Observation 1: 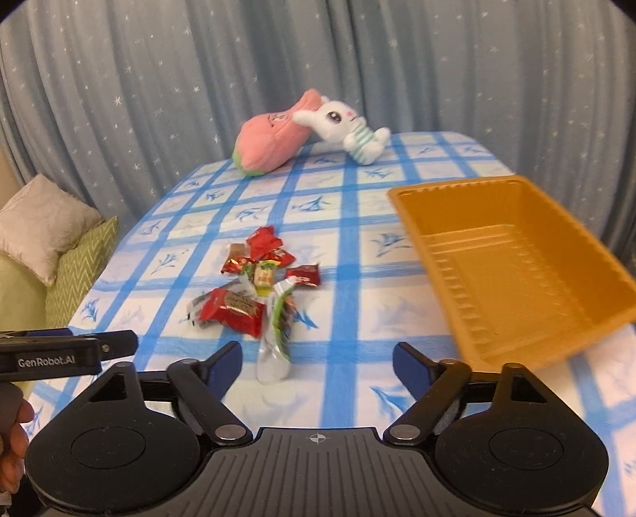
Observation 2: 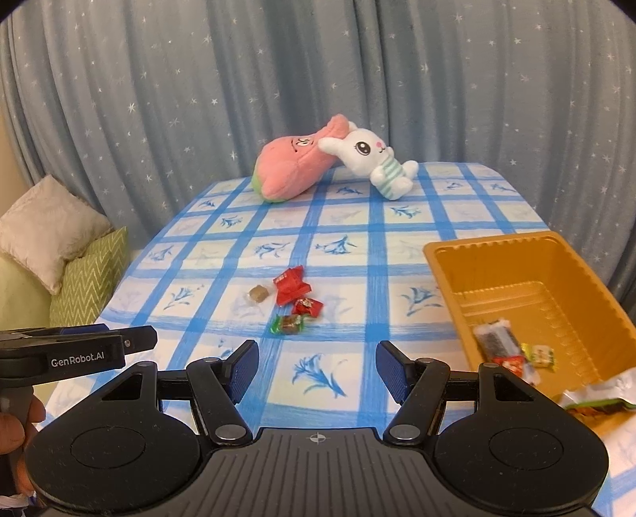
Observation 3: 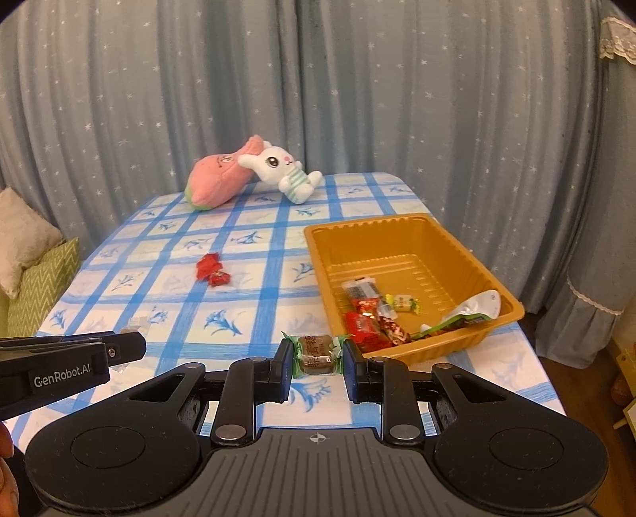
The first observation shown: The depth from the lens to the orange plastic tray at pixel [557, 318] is 231 mm.
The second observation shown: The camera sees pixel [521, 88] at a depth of 534 mm.
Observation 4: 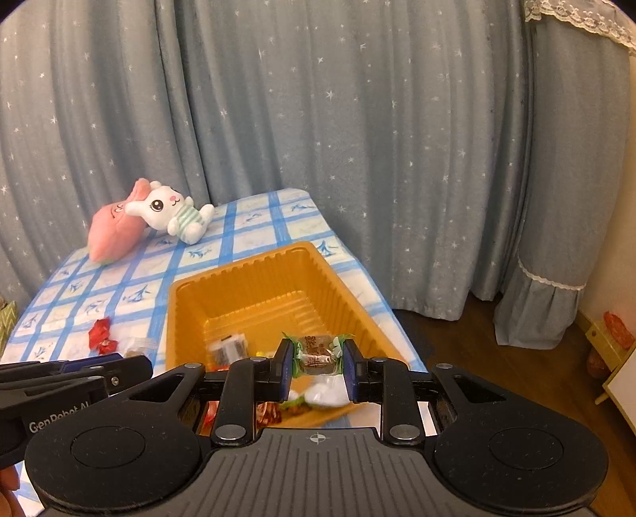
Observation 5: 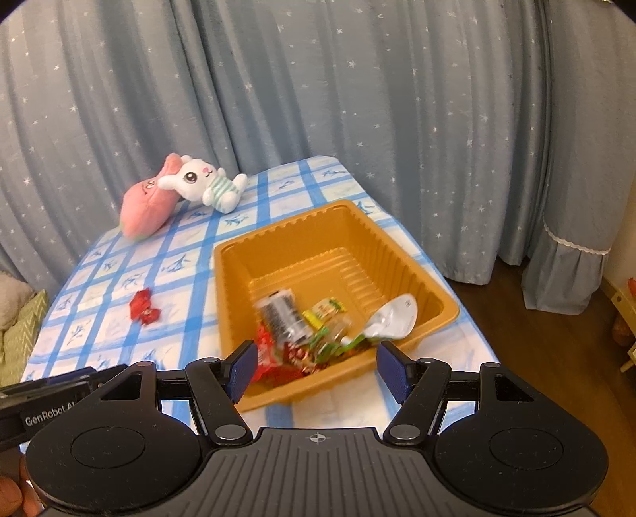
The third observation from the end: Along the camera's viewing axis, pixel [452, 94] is 725 mm out.
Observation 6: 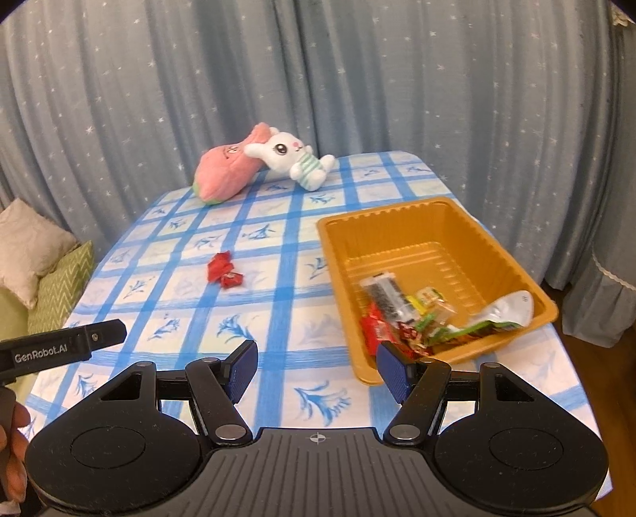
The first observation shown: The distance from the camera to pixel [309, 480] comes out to 44 mm.
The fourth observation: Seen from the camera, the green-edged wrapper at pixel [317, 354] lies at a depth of 129 mm.
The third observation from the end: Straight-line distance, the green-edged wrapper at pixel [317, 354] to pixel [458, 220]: 1058 mm.
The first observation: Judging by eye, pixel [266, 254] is 389 mm from the camera.
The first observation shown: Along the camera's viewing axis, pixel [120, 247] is 516 mm out.
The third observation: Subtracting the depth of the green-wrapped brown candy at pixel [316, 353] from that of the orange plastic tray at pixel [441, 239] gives 285 mm.
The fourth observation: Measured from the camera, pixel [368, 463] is 48 mm away.
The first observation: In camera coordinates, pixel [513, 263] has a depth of 302 mm.
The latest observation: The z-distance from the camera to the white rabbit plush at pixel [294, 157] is 594 mm.
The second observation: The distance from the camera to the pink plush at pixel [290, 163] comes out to 542 mm.
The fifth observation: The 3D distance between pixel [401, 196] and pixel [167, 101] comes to 814 mm.
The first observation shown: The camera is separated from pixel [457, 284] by 296 mm.
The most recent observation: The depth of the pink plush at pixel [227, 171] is 617 mm.
